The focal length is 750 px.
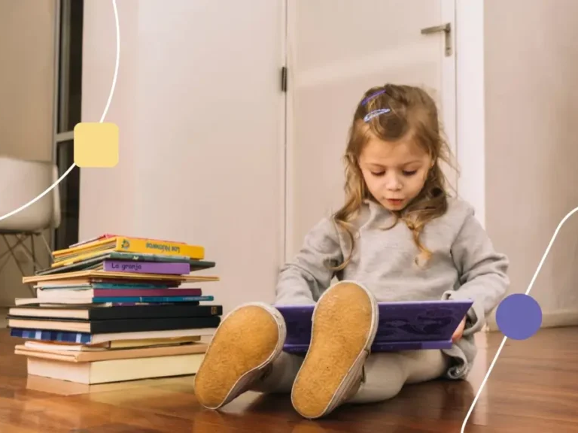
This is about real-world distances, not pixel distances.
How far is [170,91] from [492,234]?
1.28 metres

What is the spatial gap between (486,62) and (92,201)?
154 cm

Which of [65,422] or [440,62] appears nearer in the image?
[65,422]

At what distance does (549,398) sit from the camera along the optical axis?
121 centimetres

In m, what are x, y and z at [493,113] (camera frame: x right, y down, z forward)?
(0.74, -0.37, 2.72)

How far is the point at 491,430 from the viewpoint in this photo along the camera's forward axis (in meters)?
0.95

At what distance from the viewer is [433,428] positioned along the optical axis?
0.95 meters

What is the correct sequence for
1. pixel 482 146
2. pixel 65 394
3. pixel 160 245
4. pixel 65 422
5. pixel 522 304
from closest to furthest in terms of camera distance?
1. pixel 522 304
2. pixel 65 422
3. pixel 65 394
4. pixel 160 245
5. pixel 482 146

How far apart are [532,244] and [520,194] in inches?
8.8

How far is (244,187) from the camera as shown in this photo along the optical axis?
2.95 metres

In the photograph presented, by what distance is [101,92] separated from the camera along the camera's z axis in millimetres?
2863

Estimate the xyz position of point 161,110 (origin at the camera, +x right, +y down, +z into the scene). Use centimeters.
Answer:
(-47, -39, 273)

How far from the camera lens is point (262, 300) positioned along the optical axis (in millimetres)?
2906

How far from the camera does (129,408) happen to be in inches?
42.4

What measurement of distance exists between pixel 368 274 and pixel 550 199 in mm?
2057

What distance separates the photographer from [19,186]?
3.60m

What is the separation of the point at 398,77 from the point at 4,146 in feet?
9.34

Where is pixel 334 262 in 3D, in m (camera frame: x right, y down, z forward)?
(0.08, 0.09, 1.39)

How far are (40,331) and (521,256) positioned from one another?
6.48 ft

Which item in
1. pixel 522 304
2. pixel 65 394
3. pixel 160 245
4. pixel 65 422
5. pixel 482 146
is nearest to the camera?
pixel 522 304

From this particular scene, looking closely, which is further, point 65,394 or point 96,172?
point 96,172

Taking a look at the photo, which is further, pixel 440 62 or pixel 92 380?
pixel 440 62

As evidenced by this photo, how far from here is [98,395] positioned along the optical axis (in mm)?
1215
